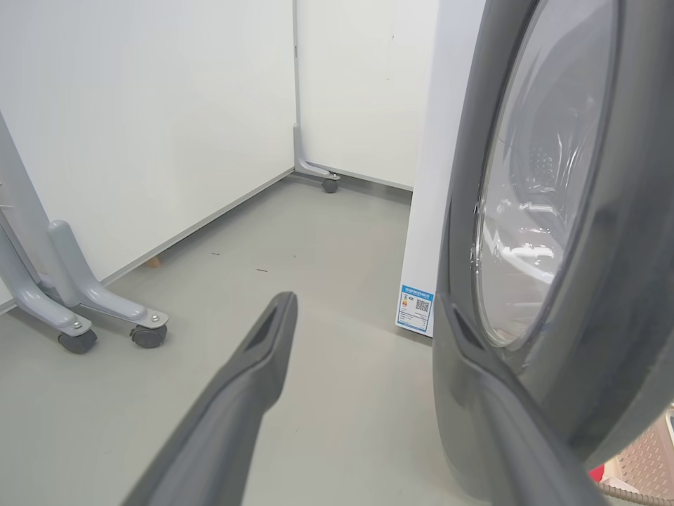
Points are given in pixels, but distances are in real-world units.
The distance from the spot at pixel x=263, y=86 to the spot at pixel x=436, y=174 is 75 centimeters.
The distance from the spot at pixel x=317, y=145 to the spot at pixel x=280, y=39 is 35 centimeters.
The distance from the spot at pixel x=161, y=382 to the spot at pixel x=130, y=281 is 31 centimeters.
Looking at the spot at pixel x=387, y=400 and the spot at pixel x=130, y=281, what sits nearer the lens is the spot at pixel x=387, y=400.
